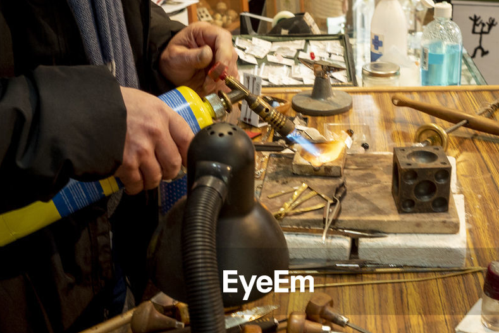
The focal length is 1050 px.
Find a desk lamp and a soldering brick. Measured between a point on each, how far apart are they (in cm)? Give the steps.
Desk lamp: pixel (197, 282), depth: about 91.1 cm
Soldering brick: pixel (420, 246), depth: about 122.1 cm
Offset across the image: about 22.7 cm
Depth offset = 122.1 - 91.1 = 31.0 cm
Straight-line distance = sqrt(offset across the image^2 + depth offset^2) = sqrt(22.7^2 + 31.0^2) = 38.4 cm
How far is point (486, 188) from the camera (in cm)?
139.6
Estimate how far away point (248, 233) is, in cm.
100.6
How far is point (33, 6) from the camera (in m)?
1.166
